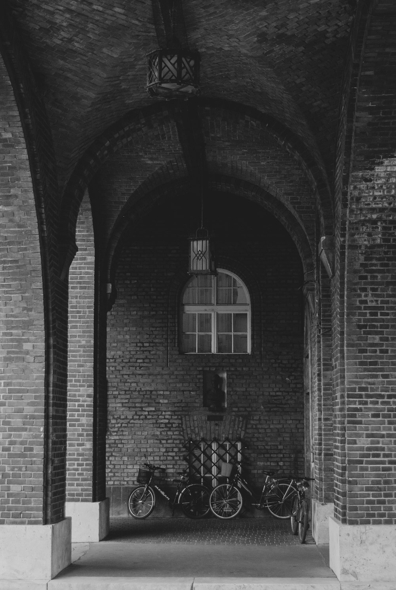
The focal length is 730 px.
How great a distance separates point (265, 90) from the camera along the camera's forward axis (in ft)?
28.6

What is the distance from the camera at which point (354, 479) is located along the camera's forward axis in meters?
7.74

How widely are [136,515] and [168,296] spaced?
4035mm

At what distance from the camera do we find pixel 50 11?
701 centimetres

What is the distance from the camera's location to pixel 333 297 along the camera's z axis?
879cm

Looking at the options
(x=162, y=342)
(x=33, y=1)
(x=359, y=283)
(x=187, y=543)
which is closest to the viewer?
(x=33, y=1)

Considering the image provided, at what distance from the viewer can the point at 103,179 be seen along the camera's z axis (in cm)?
1146

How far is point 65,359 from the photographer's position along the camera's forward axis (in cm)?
888

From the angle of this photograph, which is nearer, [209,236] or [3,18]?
[3,18]

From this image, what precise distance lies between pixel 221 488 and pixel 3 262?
649 cm

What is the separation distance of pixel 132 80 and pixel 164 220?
5.65m

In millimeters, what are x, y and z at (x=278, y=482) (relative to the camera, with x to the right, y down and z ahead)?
(1422, 3311, 12844)

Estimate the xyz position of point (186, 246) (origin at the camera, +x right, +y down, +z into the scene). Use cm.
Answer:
(-22, -93, 1399)

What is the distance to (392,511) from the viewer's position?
7664mm

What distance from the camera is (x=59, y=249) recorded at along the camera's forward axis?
876 centimetres

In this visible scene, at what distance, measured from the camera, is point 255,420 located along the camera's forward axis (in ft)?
44.2

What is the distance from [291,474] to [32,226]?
7.43 m

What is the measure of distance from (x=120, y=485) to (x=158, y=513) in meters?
0.86

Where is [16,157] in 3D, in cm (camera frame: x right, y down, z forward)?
(-196, -148, 784)

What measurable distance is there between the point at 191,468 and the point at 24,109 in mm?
7976

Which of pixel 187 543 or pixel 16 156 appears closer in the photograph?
pixel 16 156

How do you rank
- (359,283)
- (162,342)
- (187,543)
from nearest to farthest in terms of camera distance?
1. (359,283)
2. (187,543)
3. (162,342)

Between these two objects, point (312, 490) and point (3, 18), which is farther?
point (312, 490)
